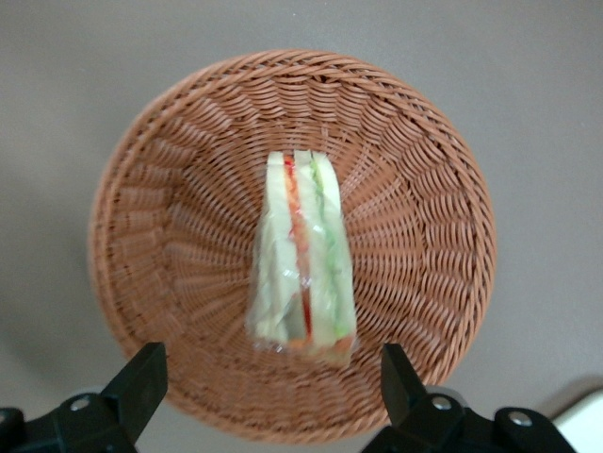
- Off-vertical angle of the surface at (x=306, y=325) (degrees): 73 deg
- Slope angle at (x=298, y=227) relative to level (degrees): 39 deg
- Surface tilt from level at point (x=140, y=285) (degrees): 59 deg
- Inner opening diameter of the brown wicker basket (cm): 27.3 centimeters
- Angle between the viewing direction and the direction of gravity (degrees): 10 deg
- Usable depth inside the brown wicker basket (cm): 4.8 centimeters
